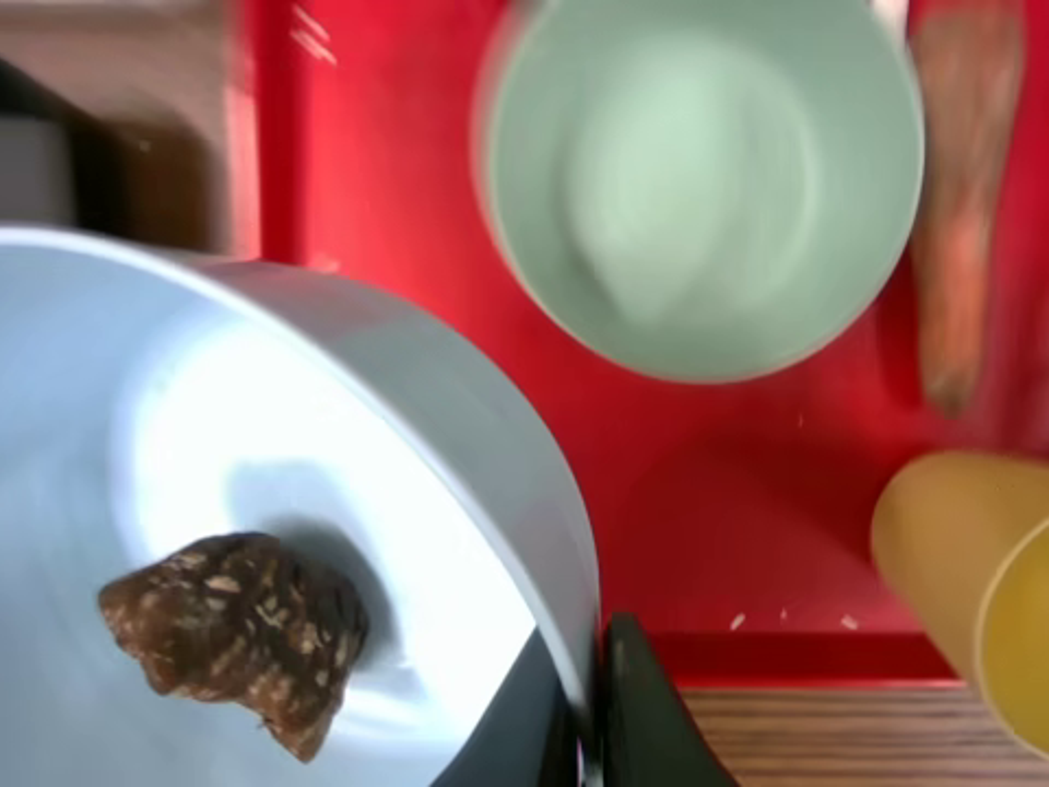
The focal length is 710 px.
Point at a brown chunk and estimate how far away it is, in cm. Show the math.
Position in the image: (237, 619)
Edge pixels: (131, 574), (346, 676)
Size in pixels = √((346 − 131)² + (676 − 574)²) = 238 px
Real size ≈ 4.0 cm
Distance = focal length × real size ÷ size in pixels = 710 × 4.0 ÷ 238 = 11.9 cm
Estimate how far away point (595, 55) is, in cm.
21.1
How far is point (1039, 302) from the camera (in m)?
0.244
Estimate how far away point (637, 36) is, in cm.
21.4
